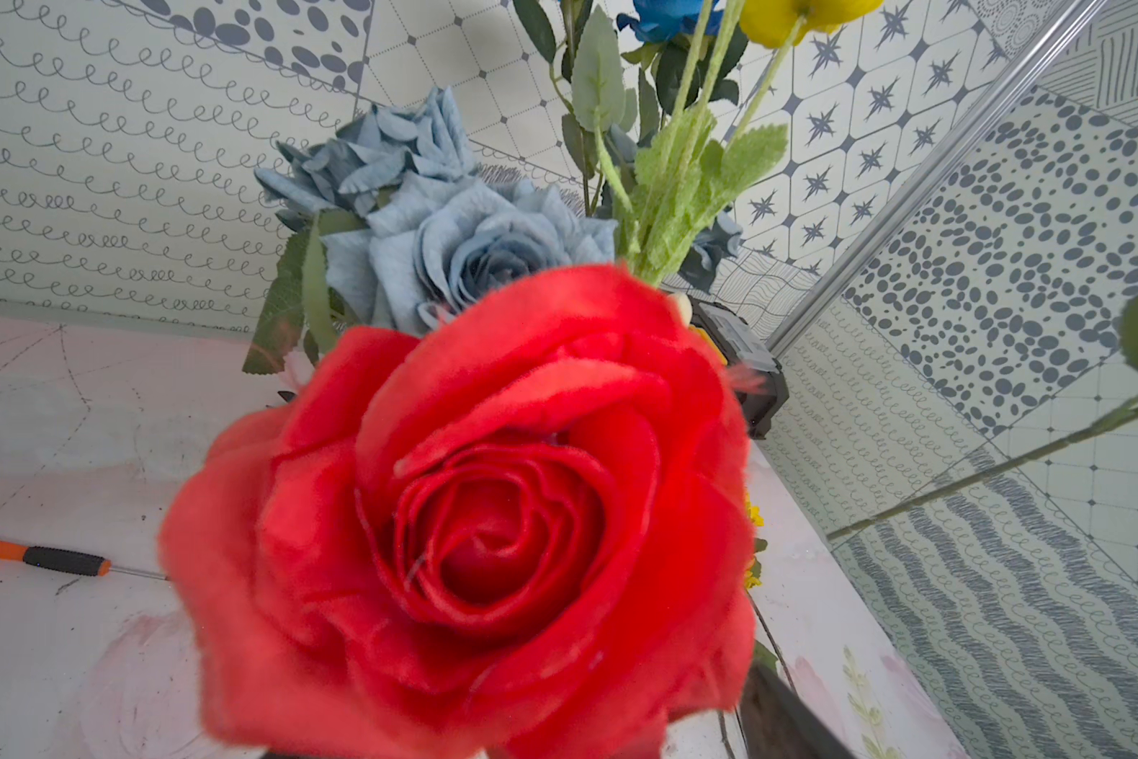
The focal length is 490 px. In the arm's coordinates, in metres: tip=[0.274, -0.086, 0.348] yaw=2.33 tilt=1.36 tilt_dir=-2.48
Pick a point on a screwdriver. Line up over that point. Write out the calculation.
Screwdriver: at (18, 553)
Spot straight below the gripper: (555, 695)
Gap right in the picture ~ -0.259 m
Gap up in the picture ~ 0.158 m
Picture right, in the arm's axes = (cos(yaw), sin(yaw)) = (cos(2.33), sin(2.33)) = (-0.688, 0.725)
Picture up, in the arm's axes = (-sin(yaw), cos(yaw)) = (-0.725, -0.688)
Move = gap right * picture right + gap up * picture up = -0.259 * (-0.688, 0.725) + 0.158 * (-0.725, -0.688) = (0.064, -0.296) m
Goal = tip + move = (0.274, -0.086) + (0.064, -0.296) = (0.338, -0.382) m
Length of the move = sqrt(0.064**2 + (-0.296)**2) = 0.303 m
Lined up before the move (within 0.02 m)? 0.303 >= 0.02, so no
